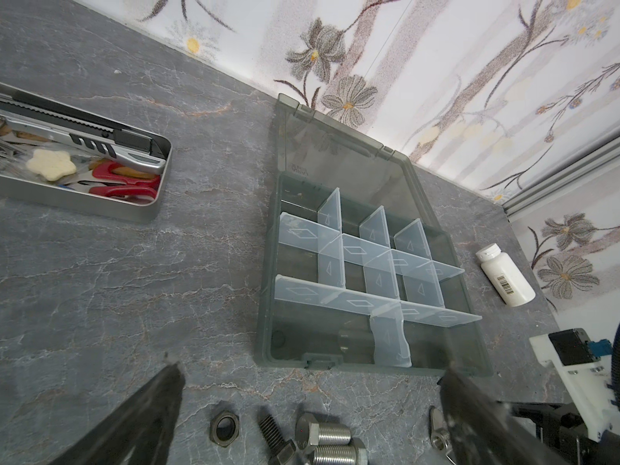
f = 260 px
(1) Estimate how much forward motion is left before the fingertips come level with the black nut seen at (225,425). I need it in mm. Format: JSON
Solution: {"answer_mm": 57}
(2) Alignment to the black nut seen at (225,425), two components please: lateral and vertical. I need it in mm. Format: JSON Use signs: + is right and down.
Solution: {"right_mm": -66, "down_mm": 137}
